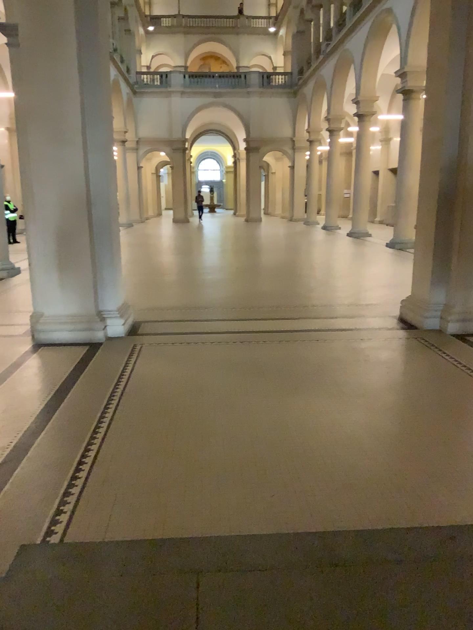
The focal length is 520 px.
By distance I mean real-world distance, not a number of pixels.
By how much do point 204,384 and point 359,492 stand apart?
1.81 meters

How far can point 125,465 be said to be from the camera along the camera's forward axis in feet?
9.71

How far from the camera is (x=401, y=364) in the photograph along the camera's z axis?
181 inches

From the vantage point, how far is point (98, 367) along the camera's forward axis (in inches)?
182

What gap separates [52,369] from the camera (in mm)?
4566

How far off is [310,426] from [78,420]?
1553 millimetres

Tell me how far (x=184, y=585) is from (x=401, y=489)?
1243 millimetres

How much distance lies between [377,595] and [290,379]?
237 centimetres

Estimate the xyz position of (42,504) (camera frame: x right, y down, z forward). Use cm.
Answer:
(-95, 97, 258)

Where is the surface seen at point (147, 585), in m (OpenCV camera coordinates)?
(-0.35, 1.09, 2.06)

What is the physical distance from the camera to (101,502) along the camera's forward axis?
2613mm

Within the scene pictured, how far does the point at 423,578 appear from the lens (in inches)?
82.5

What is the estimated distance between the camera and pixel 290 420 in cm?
353

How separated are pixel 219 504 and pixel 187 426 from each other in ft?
3.05

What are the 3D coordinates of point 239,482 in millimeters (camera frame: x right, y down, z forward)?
(18, 927, 2781)

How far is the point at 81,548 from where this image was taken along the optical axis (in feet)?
7.45

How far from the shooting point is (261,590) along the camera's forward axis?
2.03 m
